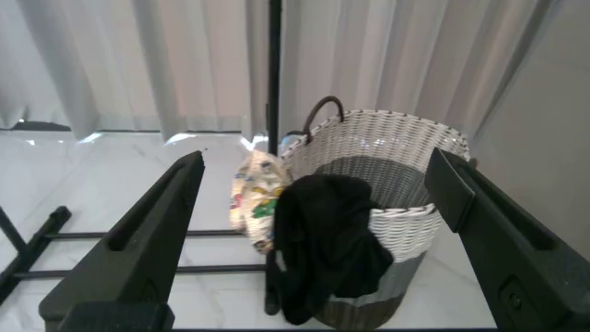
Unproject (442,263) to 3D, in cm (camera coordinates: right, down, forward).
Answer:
(47.3, 31.4, 95.5)

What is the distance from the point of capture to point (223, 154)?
1.37 metres

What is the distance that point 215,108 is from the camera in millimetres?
1405

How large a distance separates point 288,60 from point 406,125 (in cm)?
66.6

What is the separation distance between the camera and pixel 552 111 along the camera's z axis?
3.420 feet

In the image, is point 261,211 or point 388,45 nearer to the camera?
point 261,211

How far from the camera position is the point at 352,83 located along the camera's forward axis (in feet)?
4.50

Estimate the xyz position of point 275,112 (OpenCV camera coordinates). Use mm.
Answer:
(-43, -122, 685)

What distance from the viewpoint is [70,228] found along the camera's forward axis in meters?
0.96

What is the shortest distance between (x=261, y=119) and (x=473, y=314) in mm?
1091

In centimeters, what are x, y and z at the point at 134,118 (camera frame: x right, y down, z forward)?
(-75.6, -22.5, 139.5)

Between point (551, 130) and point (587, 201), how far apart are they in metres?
0.27

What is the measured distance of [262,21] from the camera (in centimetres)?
118.3

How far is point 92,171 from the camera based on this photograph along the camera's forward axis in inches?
47.10

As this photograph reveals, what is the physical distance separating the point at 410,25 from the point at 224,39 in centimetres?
75.1

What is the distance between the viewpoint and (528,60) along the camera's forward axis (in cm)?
115.9

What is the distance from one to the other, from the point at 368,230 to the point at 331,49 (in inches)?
38.89

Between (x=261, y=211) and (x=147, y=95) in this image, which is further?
(x=147, y=95)

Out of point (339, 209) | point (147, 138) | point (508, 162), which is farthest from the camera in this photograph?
point (147, 138)

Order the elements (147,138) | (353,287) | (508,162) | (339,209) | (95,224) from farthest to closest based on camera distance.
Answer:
(147,138) → (508,162) → (95,224) → (353,287) → (339,209)

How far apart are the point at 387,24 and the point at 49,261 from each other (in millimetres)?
1411

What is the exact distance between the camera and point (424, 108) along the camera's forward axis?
1.41 meters

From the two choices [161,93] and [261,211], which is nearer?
[261,211]
